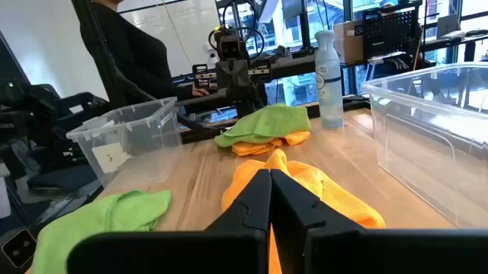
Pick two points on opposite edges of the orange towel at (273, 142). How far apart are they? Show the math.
True span ≈ 18.6 cm
Edge pixels: (233, 150), (307, 137)
Apparent span = sqrt((307 - 233)^2 + (150 - 137)^2) = 75 px
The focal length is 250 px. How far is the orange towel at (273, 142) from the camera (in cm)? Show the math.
Distance from the camera = focal length * true span / apparent span = 250 * 18.6 / 75 = 62.0 cm
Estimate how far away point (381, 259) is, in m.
0.04
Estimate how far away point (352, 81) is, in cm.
312.9
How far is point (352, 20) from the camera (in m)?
2.24
